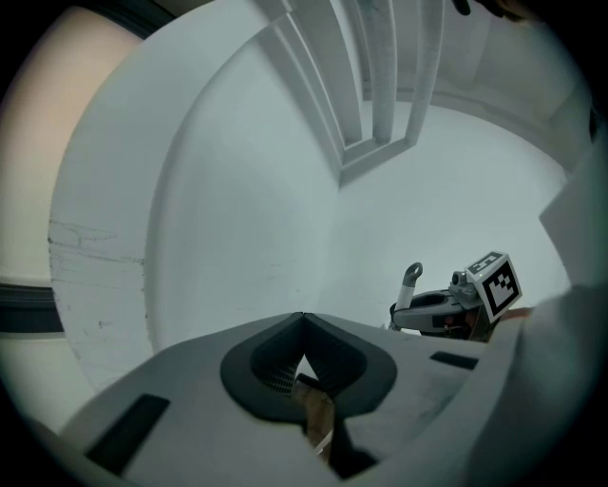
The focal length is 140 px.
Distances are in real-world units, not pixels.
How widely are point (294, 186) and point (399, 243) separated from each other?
73.4 cm

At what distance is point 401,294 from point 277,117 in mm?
492

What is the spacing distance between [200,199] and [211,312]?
220 millimetres

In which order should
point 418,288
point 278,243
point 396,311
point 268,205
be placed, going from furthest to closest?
point 418,288
point 278,243
point 268,205
point 396,311

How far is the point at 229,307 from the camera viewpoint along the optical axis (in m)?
0.290

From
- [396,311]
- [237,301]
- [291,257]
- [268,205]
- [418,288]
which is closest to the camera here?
[396,311]

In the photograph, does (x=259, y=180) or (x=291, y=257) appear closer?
(x=259, y=180)

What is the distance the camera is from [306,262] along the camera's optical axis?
650mm

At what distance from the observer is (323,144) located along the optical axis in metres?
0.617

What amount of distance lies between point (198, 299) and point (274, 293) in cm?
25.7

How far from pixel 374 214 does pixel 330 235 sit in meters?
0.327

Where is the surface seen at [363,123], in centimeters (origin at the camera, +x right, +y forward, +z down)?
(41.1, 77.9, -83.7)

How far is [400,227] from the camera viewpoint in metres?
0.804

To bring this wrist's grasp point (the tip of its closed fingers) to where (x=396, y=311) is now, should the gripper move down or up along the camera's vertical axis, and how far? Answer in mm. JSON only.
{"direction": "down", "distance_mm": 52}

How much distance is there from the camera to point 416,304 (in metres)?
0.202

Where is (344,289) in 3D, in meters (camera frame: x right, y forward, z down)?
(0.265, 0.902, 0.302)

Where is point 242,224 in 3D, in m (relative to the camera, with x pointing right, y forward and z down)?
(-0.133, 0.296, -0.043)

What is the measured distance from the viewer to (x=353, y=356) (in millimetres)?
55

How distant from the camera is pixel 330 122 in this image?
65.2cm

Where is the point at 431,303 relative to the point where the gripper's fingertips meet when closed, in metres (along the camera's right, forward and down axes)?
(0.207, 0.074, 0.048)

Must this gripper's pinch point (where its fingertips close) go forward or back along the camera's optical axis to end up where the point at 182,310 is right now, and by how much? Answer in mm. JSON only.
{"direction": "forward", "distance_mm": 81}

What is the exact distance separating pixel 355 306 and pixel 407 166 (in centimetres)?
102.6

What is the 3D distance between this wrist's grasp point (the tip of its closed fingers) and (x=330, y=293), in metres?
0.888

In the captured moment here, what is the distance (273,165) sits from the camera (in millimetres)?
344

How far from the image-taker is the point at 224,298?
0.907 ft

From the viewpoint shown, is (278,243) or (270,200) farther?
(278,243)

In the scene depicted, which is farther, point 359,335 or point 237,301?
point 237,301
